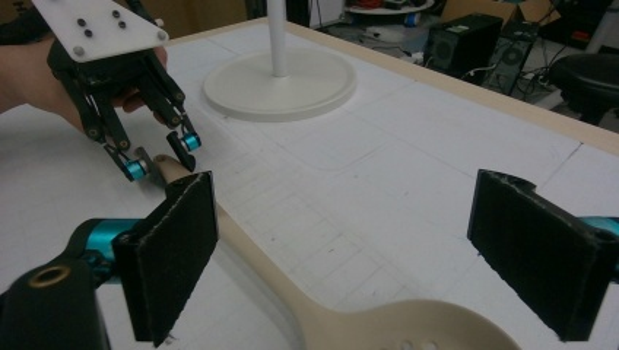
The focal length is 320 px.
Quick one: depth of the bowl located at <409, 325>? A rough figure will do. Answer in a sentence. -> It's about 0.18 metres away.
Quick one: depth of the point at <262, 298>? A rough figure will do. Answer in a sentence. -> It's about 0.20 metres away.
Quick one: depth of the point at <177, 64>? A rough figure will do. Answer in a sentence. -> It's about 0.51 metres away.
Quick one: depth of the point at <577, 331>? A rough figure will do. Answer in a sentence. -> It's about 0.07 metres away.
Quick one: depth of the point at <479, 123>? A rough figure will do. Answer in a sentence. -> It's about 0.35 metres away.
